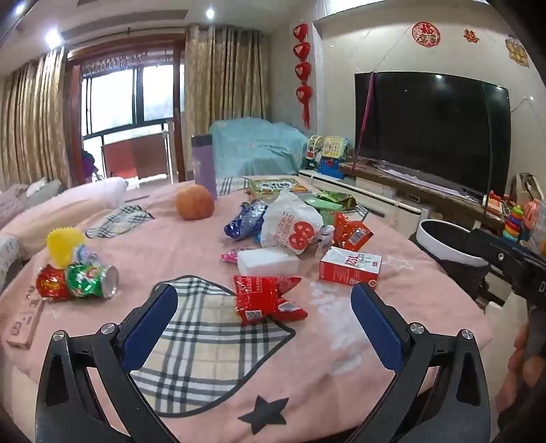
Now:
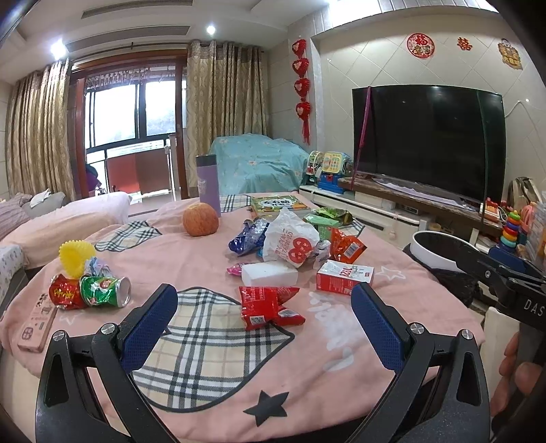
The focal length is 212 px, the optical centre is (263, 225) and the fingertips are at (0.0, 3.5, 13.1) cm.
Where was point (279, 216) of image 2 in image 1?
[279, 198]
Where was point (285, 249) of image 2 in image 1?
[285, 234]
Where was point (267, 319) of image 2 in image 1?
[264, 314]
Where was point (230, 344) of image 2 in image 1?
[223, 340]
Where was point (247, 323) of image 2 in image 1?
[242, 318]
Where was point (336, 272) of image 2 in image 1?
[341, 260]
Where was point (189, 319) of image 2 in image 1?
[179, 311]
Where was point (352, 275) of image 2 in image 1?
[358, 264]
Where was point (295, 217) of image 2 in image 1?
[296, 199]
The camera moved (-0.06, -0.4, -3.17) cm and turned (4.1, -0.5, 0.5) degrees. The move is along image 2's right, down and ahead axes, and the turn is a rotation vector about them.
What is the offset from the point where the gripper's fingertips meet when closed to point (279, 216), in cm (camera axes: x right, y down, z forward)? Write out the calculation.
Match in image 1: (279, 198)
Lens distortion: small
Without the rotation = (279, 198) rotated by (-4.1, 0.5, -0.5) degrees = (281, 213)
Disparity in y = 213 - 216 = -3 px, too small to triangulate
Estimated depth ≈ 36.2 cm
Right of the camera ≈ 2.8 cm
Down from the camera ≈ -1.4 cm
Offset = (right, down, depth) - fingertips = (2.8, -1.4, 36.2) - (0.0, 3.5, 13.1) = (2.8, -4.9, 23.1) cm
Would closing now pinch that exact spot? no
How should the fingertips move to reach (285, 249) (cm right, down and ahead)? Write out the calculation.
Match in image 1: (285, 234)
Lens distortion: small
Without the rotation = (285, 234) rotated by (-4.1, 0.5, -0.5) degrees = (287, 249)
Disparity in x = 287 - 285 = 2 px, too small to triangulate
Estimated depth ≈ 35.0 cm
Right of the camera ≈ 3.8 cm
Down from the camera ≈ 4.2 cm
Offset = (right, down, depth) - fingertips = (3.8, 4.2, 35.0) - (0.0, 3.5, 13.1) = (3.8, 0.7, 21.9) cm
Would closing now pinch that exact spot? no
